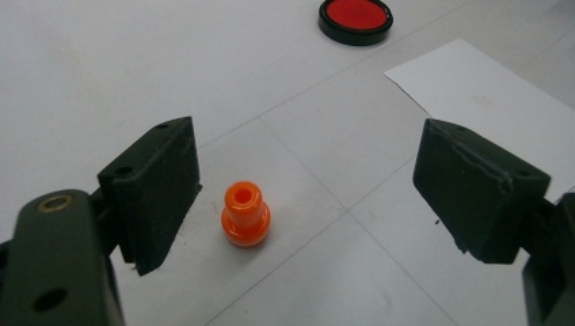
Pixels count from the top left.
Q1. Depth-wise, which is further back, the spot at pixel <398, 288> or the spot at pixel <472, 78>? Reply in plain English.
A1. I'd go with the spot at pixel <472, 78>.

Q2. Taking depth into account, what's the distance between the small orange peg located at <246, 215> and the spot at pixel <431, 186>? Reply in plain English.
A2. Straight line: 8.0 centimetres.

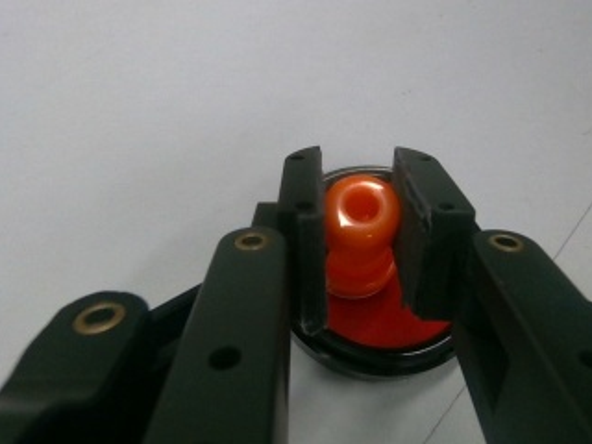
Q3. Depth-wise, which is further back, the spot at pixel <217, 302> or the orange knob located at <361, 215>? Reply in plain English.
A3. I'd go with the orange knob located at <361, 215>.

Q4. Taking depth into account, what's the distance between the round black dish located at <372, 356> and the orange knob located at <361, 215>? Reply in plain English.
A4. Straight line: 3.7 centimetres.

